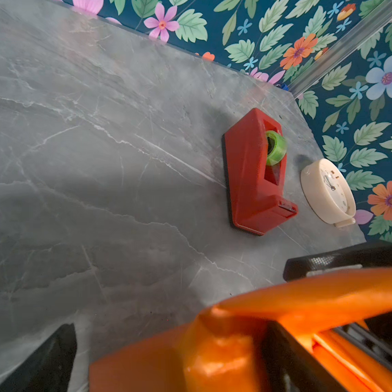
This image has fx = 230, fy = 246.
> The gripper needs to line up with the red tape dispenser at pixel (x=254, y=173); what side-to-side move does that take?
Right by 0.109 m
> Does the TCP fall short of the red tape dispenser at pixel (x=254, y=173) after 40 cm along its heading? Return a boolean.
False
